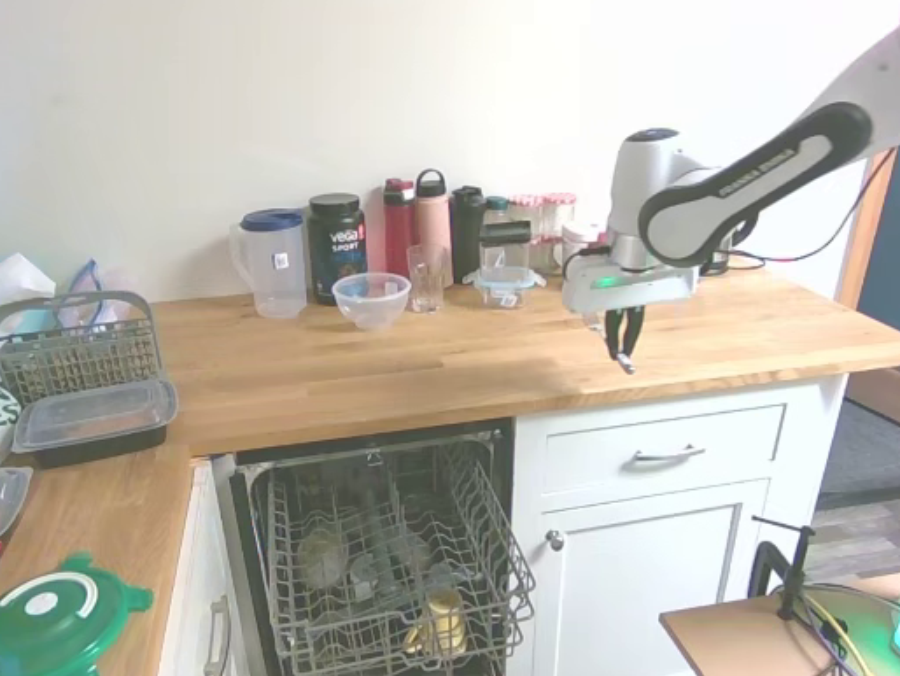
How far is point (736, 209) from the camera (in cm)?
77.3
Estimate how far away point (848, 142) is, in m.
0.696
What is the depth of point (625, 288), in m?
1.006
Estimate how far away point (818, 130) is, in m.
0.705
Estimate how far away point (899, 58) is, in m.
0.675
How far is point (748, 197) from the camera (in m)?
0.762
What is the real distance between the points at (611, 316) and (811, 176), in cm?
36.2
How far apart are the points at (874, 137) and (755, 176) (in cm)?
10.8
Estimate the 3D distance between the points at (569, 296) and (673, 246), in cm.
20.2
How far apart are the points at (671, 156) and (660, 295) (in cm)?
22.0
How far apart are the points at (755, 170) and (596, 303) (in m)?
0.309
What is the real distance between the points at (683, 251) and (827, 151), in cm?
17.2
